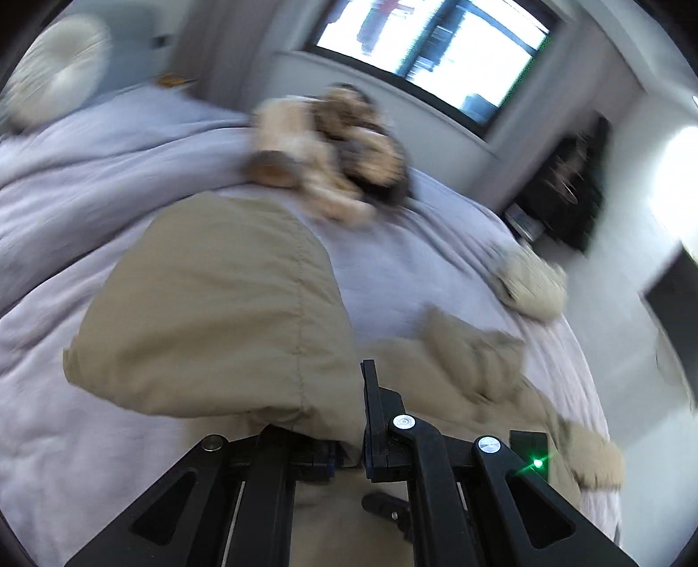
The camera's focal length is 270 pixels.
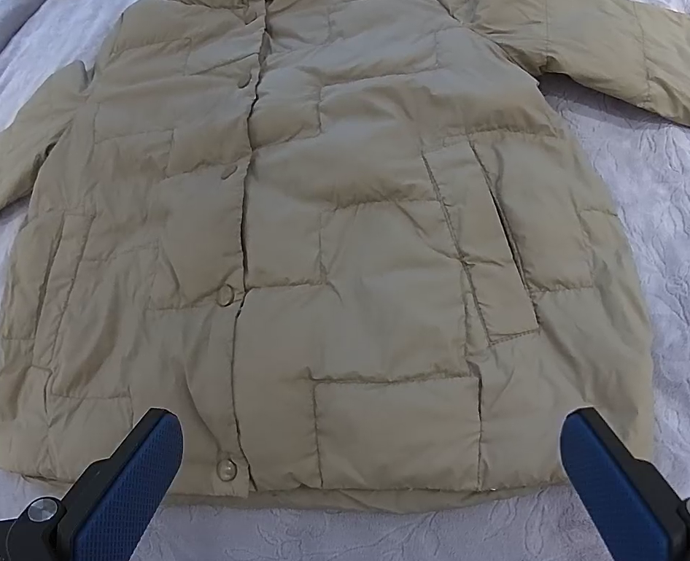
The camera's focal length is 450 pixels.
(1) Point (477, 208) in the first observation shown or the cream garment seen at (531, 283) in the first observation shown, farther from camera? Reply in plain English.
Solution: Looking at point (477, 208) in the first observation shown and the cream garment seen at (531, 283) in the first observation shown, the one further back is point (477, 208) in the first observation shown.
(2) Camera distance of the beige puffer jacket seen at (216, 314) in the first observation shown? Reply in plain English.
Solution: The photo places the beige puffer jacket seen at (216, 314) in the first observation shown at a depth of 7.0 cm.
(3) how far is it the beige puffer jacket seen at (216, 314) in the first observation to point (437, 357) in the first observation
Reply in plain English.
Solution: The beige puffer jacket seen at (216, 314) in the first observation and point (437, 357) in the first observation are 30.4 cm apart.
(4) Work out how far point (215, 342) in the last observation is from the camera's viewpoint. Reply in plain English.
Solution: The camera sees point (215, 342) in the last observation at a depth of 29.3 cm.
